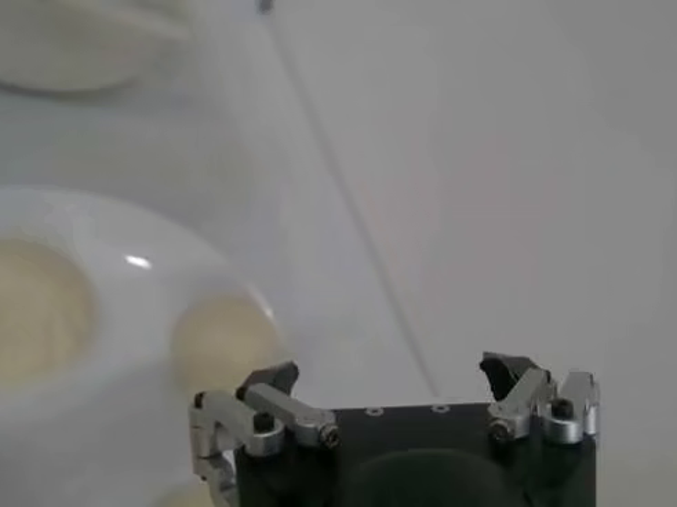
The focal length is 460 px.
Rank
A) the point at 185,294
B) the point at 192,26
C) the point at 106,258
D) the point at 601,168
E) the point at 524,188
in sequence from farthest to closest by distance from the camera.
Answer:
the point at 192,26, the point at 524,188, the point at 601,168, the point at 185,294, the point at 106,258

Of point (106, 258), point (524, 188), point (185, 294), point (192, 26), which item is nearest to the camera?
point (106, 258)

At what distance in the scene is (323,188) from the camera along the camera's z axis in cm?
60.6

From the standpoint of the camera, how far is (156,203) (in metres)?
0.396

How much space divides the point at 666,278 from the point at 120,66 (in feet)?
1.680

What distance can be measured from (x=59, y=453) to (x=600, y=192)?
0.491 m

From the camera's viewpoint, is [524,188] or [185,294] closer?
[185,294]

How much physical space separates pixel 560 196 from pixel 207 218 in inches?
14.09

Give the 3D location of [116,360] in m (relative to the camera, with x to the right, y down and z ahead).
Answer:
(-0.146, 0.071, 0.307)

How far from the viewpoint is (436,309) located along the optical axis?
0.570m

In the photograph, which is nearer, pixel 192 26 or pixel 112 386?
pixel 112 386

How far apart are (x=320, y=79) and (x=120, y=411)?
49.3 cm

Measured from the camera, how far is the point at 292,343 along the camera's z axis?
443 millimetres

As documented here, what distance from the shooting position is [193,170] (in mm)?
445

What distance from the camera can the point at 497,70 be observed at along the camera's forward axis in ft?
1.604

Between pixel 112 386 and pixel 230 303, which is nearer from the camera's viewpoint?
pixel 112 386

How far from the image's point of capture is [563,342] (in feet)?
1.576

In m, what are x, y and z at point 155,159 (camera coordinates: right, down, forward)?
(-0.162, -0.084, 0.416)

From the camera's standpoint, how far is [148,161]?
0.408 m

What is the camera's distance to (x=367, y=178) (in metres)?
0.608

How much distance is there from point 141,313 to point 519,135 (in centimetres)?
40.7

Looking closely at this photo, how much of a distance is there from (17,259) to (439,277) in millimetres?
425

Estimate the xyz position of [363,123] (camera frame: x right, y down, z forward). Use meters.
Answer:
(0.034, -0.172, 0.602)
